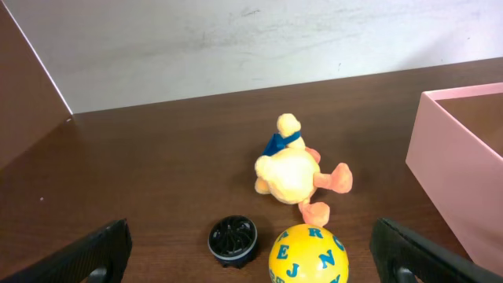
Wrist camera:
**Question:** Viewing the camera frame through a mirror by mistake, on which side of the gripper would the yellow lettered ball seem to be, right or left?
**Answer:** Left

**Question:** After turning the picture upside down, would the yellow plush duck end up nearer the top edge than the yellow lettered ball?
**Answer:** No

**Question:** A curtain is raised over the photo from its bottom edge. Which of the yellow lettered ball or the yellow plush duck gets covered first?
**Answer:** The yellow lettered ball

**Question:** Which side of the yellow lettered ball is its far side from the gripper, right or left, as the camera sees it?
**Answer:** Right

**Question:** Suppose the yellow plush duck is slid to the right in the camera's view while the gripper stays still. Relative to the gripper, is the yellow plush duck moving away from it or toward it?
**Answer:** Away from it

